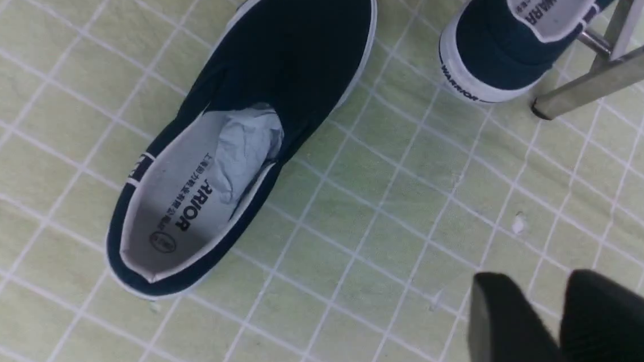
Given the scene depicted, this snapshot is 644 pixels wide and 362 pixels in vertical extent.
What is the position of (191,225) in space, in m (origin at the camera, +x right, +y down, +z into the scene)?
(-0.083, 0.028, 0.327)

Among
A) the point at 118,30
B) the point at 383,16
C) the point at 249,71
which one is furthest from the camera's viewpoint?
the point at 383,16

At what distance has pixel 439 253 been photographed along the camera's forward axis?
39.8cm

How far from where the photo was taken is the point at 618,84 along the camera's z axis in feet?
1.20

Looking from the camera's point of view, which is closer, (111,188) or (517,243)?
(111,188)

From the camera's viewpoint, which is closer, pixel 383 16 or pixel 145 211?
pixel 145 211

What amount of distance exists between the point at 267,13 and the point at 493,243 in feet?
0.81

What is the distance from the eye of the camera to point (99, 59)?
348 mm

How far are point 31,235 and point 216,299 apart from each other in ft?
0.40

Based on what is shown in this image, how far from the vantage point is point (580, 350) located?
74 mm

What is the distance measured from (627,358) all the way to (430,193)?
0.31m

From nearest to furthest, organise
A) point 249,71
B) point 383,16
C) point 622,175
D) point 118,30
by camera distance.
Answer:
point 249,71 → point 118,30 → point 383,16 → point 622,175

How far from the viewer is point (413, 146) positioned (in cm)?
40.6

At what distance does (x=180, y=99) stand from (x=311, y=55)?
9.8 cm

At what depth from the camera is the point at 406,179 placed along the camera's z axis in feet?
1.31

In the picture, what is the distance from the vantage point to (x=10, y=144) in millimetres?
327

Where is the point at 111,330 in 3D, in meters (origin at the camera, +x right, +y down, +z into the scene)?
(-0.134, 0.095, 0.327)

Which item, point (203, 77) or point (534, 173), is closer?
point (203, 77)

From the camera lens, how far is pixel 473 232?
409 millimetres

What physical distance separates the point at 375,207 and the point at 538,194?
0.15m

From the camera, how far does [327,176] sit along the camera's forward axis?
381mm

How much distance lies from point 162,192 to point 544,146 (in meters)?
0.32

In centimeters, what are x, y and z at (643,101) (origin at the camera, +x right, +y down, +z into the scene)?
(30.1, -7.4, 48.5)
